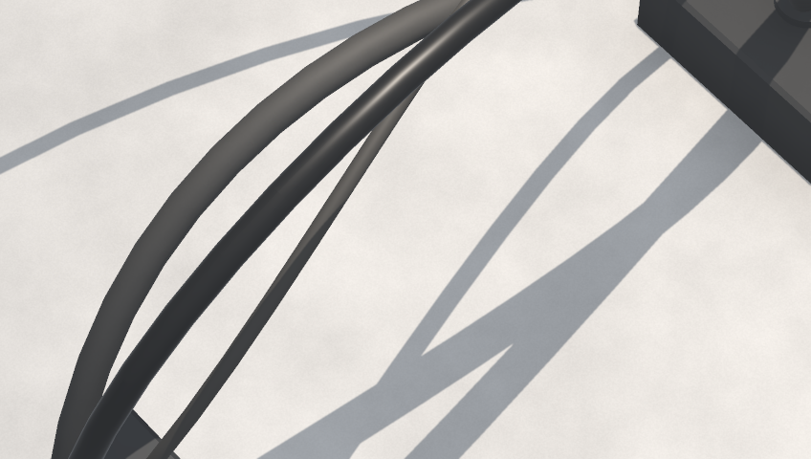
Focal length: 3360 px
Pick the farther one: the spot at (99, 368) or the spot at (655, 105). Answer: spot at (655, 105)
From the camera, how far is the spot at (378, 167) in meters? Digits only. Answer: 1.37
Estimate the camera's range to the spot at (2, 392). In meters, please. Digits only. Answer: 1.33
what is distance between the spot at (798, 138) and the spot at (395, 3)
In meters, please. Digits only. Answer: 0.18
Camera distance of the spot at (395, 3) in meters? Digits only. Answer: 1.40
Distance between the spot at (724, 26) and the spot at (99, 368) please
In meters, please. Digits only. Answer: 0.35
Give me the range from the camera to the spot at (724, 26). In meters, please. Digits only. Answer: 1.34
